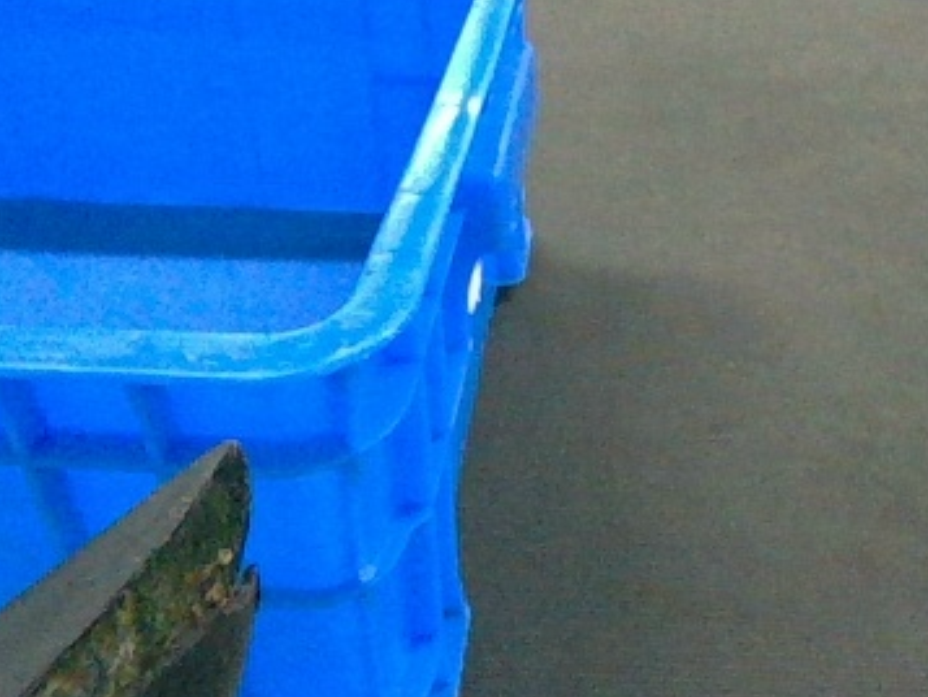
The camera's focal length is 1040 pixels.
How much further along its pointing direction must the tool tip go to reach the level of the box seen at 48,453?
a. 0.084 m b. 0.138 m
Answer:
a
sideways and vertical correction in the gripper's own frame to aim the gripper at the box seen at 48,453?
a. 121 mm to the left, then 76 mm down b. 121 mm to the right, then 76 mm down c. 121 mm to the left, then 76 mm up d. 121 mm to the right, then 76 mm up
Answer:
a
